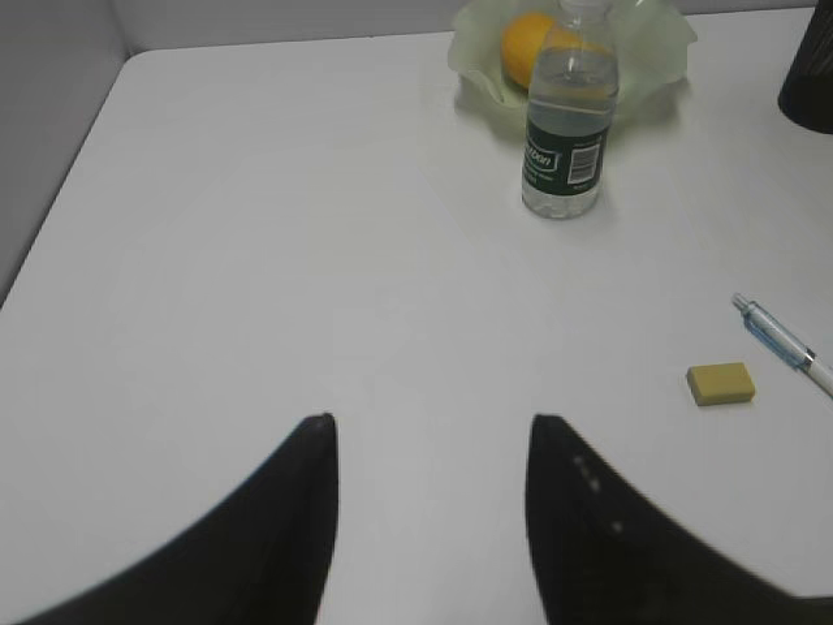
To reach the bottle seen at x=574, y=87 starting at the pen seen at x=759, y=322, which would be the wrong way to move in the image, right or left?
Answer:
Right.
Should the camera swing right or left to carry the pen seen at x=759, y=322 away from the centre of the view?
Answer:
Left.
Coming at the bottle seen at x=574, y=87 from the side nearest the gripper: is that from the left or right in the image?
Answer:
Left.
